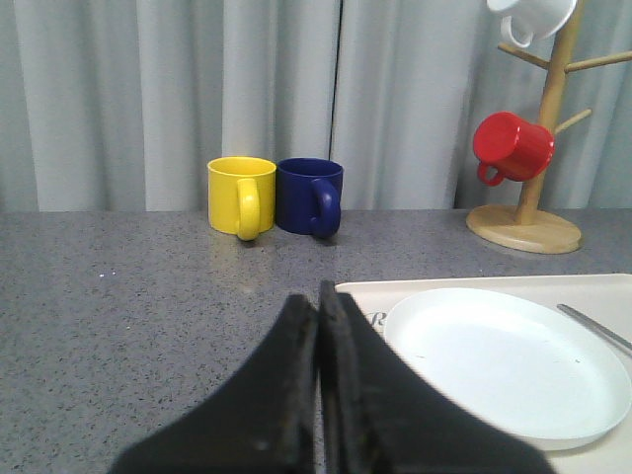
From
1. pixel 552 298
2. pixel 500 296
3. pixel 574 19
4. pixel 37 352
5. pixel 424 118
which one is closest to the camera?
pixel 37 352

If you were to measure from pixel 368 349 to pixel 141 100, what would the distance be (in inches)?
24.39

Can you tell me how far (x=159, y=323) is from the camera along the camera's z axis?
43.0cm

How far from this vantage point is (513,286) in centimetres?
52.0

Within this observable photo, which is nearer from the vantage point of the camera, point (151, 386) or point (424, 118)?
point (151, 386)

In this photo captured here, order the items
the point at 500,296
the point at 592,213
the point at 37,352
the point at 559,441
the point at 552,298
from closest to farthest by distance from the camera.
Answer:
1. the point at 559,441
2. the point at 37,352
3. the point at 500,296
4. the point at 552,298
5. the point at 592,213

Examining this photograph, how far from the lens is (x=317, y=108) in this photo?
655mm

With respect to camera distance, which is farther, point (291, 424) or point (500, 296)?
point (500, 296)

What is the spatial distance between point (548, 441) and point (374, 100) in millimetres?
477

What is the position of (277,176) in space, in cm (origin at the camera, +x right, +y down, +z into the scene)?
(-5.1, -5.0, 62.8)

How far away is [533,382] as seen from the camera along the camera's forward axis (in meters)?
0.382

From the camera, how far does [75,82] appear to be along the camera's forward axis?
23.95 inches

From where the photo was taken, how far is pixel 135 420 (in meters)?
0.326

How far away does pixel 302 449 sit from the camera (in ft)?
0.217

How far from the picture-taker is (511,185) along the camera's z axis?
0.761m

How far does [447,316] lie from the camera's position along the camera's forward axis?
18.13 inches

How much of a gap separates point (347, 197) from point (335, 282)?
0.736ft

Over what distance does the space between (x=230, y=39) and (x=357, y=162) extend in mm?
238

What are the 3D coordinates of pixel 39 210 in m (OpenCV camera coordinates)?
(-0.376, -0.006, 0.662)

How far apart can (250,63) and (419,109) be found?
24.2cm

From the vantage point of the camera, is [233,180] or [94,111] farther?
[94,111]

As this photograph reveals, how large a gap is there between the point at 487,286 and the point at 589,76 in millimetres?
405

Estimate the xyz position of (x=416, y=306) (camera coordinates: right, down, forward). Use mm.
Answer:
(94, 86, 458)
